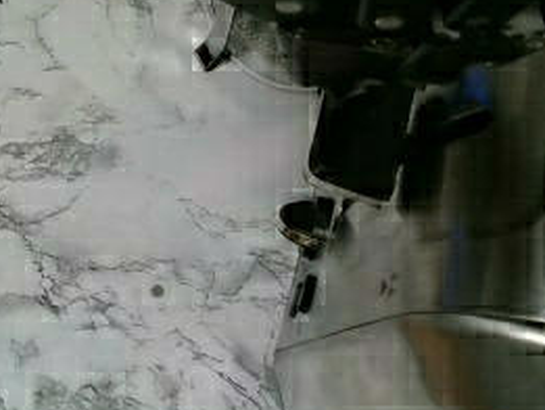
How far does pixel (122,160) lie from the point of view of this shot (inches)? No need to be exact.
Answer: 13 inches
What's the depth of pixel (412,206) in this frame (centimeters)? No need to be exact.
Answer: 18 centimeters
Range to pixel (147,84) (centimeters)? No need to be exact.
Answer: 34 centimeters
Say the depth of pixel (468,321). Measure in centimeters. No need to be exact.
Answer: 16 centimeters
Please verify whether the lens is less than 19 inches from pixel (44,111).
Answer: yes
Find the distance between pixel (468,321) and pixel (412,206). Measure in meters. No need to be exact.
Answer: 0.04 meters
